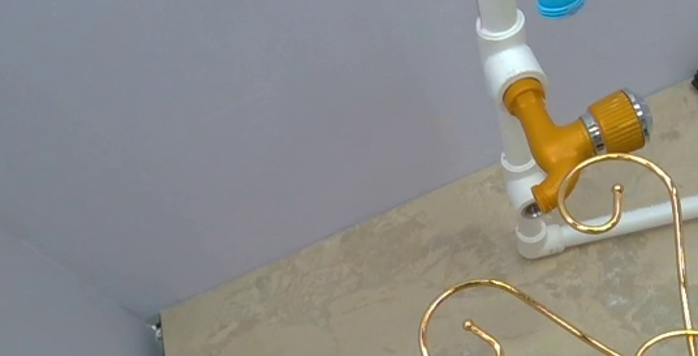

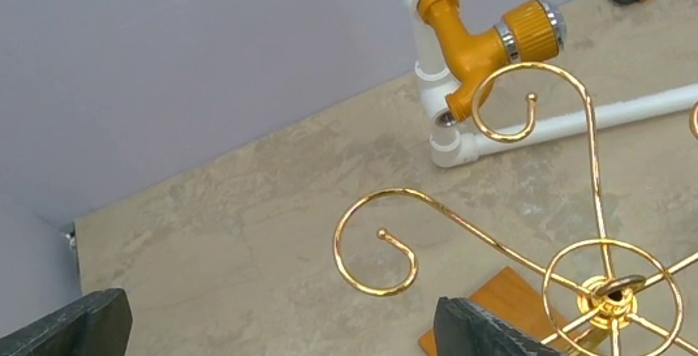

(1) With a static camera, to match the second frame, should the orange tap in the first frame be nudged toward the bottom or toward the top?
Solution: toward the top
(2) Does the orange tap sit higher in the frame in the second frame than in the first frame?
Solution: yes
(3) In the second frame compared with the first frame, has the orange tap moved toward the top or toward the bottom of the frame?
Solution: toward the top
